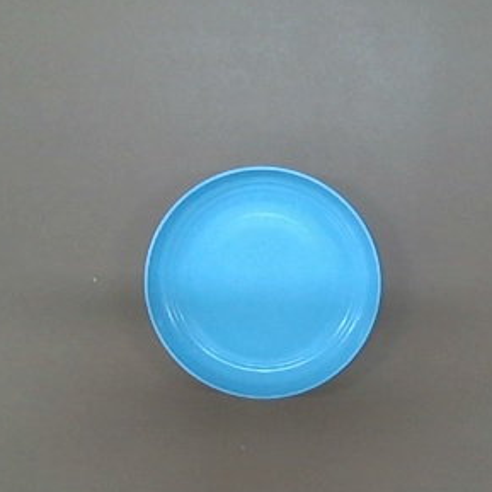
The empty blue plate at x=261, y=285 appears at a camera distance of 569 mm.
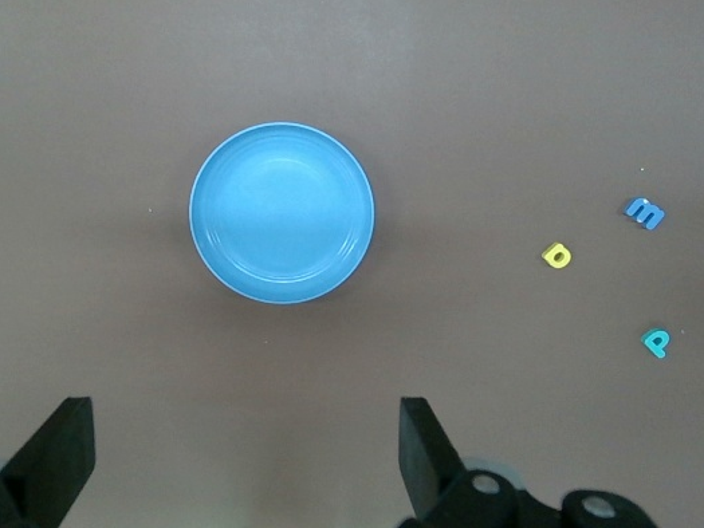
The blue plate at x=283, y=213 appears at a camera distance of 572 mm.
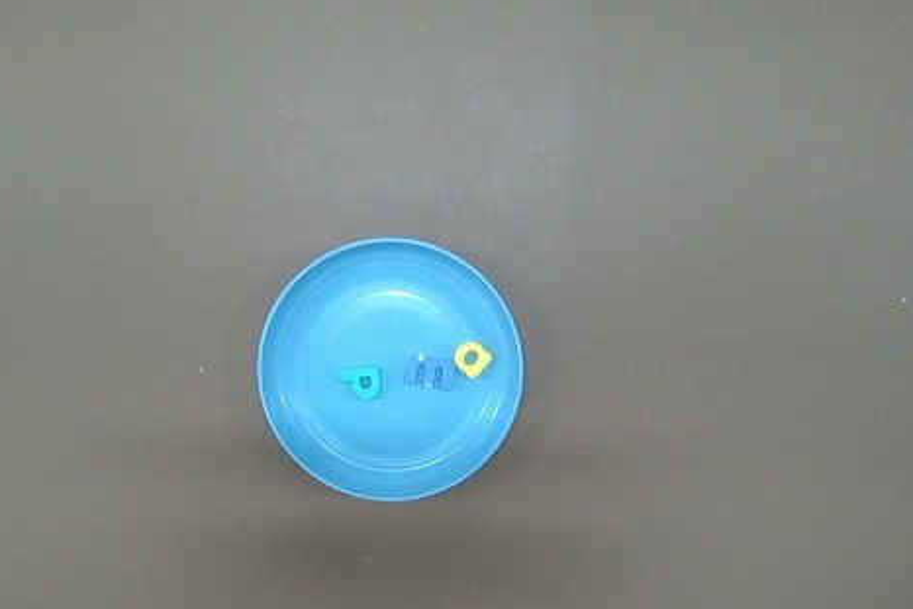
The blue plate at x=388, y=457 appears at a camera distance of 588 mm.
